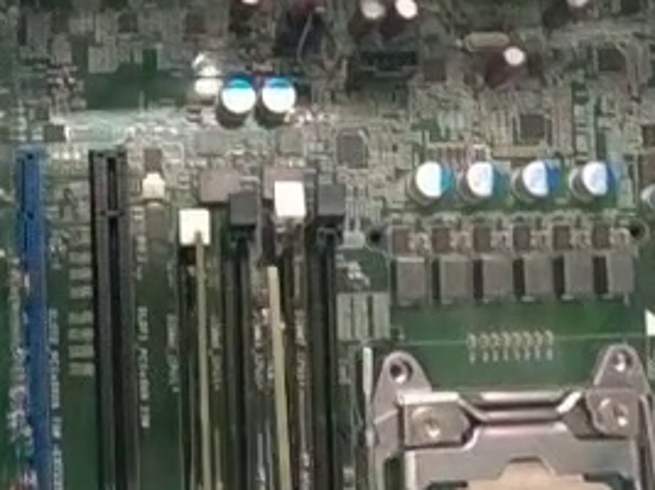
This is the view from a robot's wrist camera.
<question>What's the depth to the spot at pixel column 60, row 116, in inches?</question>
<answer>About 8.8 inches.</answer>
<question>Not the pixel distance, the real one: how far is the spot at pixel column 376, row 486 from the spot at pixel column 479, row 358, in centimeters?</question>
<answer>It's about 4.0 centimeters.</answer>
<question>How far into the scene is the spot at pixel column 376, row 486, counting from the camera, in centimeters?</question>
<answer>The camera is 22.9 centimeters from the spot at pixel column 376, row 486.</answer>
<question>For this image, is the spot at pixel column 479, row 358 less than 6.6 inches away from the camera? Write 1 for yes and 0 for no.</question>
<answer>0</answer>
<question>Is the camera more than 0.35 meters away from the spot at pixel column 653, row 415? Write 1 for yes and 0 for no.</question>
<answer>0</answer>
